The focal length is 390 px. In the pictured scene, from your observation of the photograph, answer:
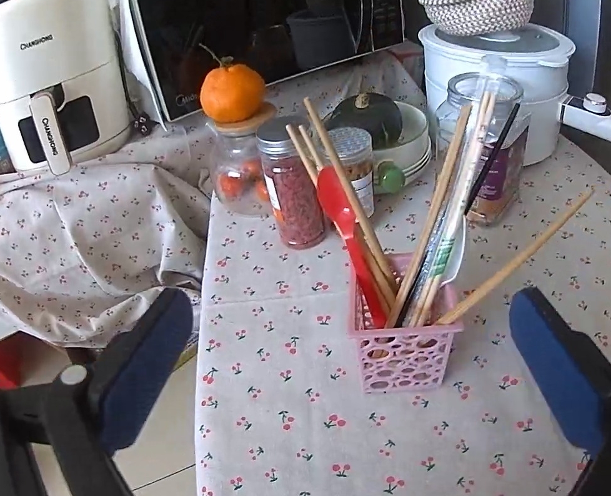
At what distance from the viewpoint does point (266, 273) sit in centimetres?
44.0

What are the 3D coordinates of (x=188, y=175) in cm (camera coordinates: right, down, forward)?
(-19.1, -11.1, 59.7)

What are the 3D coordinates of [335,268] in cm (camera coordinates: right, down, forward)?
(3.3, 2.3, 42.8)

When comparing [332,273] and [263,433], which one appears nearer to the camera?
[263,433]

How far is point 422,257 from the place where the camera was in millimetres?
269

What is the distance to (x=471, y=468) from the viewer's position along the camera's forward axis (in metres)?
0.243

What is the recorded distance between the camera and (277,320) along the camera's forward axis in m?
0.389

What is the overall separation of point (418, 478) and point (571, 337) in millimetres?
234

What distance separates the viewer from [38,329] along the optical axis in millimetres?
528

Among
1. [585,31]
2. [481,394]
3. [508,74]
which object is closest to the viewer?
[481,394]

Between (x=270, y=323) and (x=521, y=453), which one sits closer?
(x=521, y=453)

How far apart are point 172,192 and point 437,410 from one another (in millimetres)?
484

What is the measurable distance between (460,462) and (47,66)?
2.168 ft

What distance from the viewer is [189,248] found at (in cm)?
61.7

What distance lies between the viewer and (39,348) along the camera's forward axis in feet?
2.589

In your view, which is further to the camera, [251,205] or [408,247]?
[251,205]

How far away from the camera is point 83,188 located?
0.510 meters

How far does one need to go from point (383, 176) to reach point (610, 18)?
0.536m

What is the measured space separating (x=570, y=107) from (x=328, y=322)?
41.7 cm

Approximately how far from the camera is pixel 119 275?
595mm

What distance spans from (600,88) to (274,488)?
0.774m

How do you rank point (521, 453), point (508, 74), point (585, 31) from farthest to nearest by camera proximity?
point (585, 31)
point (508, 74)
point (521, 453)

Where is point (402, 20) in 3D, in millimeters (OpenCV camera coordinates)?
(170, -408, 592)
